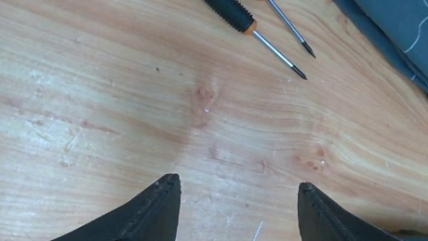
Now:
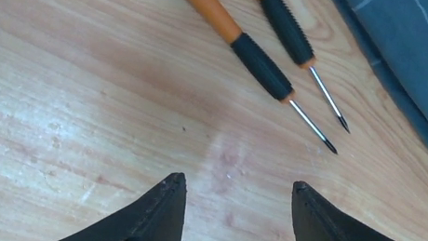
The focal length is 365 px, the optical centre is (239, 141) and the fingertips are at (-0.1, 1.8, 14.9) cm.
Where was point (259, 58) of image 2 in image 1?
out of view
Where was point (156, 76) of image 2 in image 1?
[123, 21]
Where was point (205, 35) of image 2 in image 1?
out of view
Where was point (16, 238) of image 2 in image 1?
[14, 187]
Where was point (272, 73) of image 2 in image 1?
[232, 7]
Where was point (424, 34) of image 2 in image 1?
out of view
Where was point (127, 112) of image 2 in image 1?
[101, 57]
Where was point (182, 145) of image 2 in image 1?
[158, 85]
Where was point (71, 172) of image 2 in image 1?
[57, 119]
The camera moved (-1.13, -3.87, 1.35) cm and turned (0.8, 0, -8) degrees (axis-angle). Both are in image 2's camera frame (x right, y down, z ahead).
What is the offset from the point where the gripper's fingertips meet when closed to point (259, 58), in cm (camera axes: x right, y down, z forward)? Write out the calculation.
In image 1: out of view, so can't triangulate
Estimated depth: about 19.4 cm
Right of the camera = (x - centre x) * depth / focal length = (259 - 239) * 19.4 / 365 = 1.1 cm
Down from the camera = (y - centre y) * depth / focal length = (58 - 141) * 19.4 / 365 = -4.4 cm
From the fingertips = (right, down, depth) - fingertips = (1.1, -4.4, 19.4) - (-0.1, 1.8, 14.9) = (1.2, -6.2, 4.5) cm
Between the fingers? no
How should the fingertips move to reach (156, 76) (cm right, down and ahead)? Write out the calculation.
In image 1: (123, 21)
Lens distortion: small
Without the rotation = (123, 21) rotated by (-0.8, 0, 8) degrees = (141, 12)
Disparity in y = 12 - 76 = -64 px
Pixels from centre = 12 - 141 = -129 px
Depth = (focal length * move down - pixels from centre * move ahead) / disparity = (365 * (-3.87) - (-129) * 1.35) / (-64) = (-1412.55 - (-174.15)) / (-64) = -1238.4 / (-64) = 19.4 cm
Right of the camera = (x - centre x) * depth / focal length = (156 - 239) * 19.4 / 365 = -4.4 cm
Down from the camera = (y - centre y) * depth / focal length = (76 - 141) * 19.4 / 365 = -3.5 cm
From the fingertips = (right, down, depth) - fingertips = (-4.4, -3.5, 19.4) - (-0.1, 1.8, 14.9) = (-4.3, -5.3, 4.5) cm
Between the fingers? no
